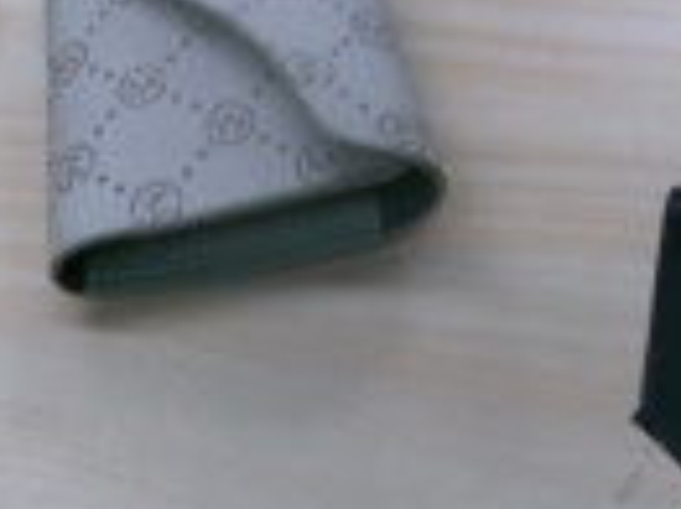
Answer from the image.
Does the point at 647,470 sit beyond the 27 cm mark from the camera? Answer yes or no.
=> no
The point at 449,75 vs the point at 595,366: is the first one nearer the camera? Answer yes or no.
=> no
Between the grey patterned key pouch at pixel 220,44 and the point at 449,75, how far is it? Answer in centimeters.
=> The distance is about 4.7 cm.
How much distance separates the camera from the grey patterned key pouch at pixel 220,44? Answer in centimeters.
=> The depth is 19.1 cm.
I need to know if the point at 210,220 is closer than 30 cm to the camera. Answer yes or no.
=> yes
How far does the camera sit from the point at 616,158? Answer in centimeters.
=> Estimated at 20.0 cm.
